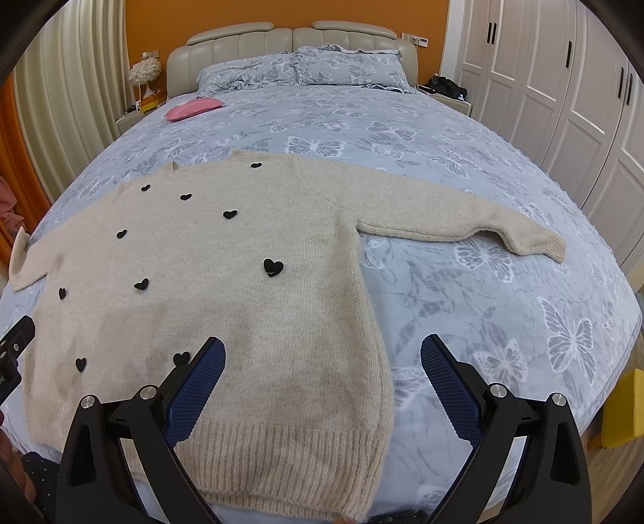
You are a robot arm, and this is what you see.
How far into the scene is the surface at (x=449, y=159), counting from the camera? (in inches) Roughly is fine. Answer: I'd estimate 20 in.
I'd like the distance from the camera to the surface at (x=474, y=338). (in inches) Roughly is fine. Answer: Close to 9 in.
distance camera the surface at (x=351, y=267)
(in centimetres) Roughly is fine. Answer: The surface at (x=351, y=267) sits about 24 cm away.
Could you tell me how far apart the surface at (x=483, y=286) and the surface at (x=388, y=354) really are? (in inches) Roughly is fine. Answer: Roughly 6 in.
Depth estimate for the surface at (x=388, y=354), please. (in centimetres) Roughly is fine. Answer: That's 21 cm.
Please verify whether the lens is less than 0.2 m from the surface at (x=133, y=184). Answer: No
